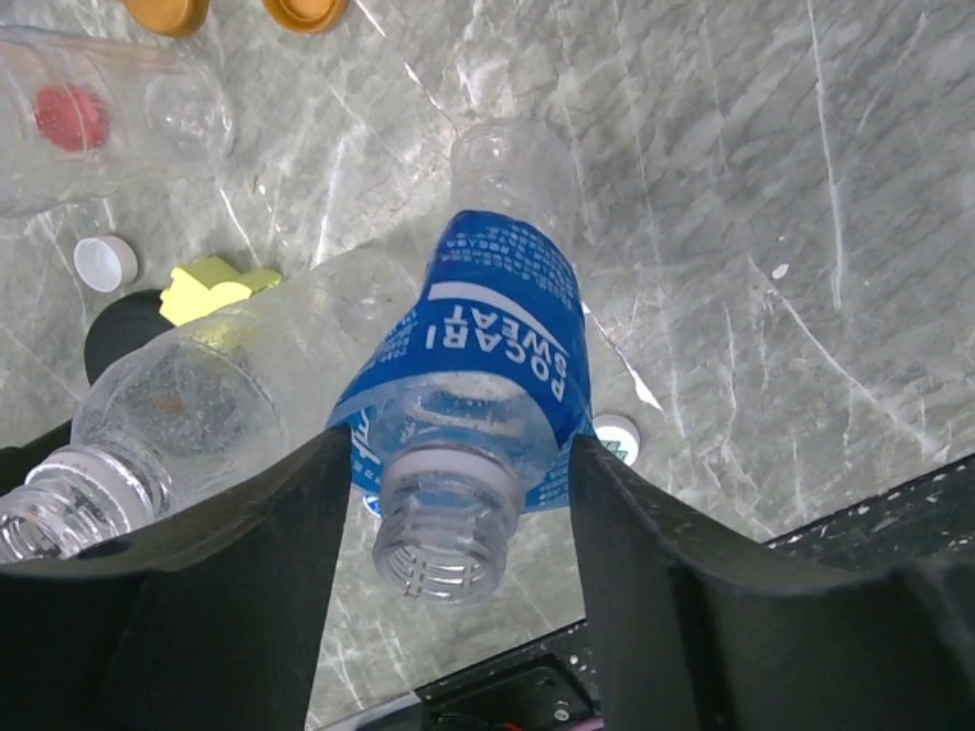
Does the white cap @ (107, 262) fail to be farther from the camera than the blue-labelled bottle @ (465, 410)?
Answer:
No
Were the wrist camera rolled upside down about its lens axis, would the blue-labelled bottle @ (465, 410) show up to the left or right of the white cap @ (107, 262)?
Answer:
Left
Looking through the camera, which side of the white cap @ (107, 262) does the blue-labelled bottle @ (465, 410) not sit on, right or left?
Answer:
Left
